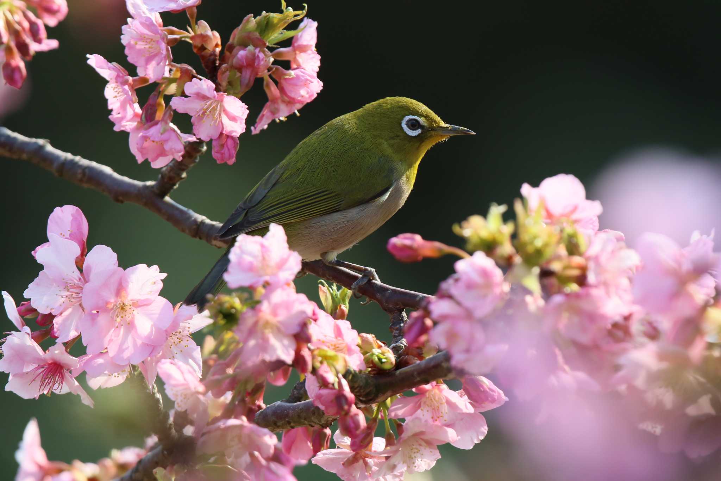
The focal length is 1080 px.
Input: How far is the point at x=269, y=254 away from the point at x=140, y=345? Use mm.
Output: 61 millimeters
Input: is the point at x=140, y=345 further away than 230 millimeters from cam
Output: Yes
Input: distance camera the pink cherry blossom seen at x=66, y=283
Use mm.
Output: 337 millimeters
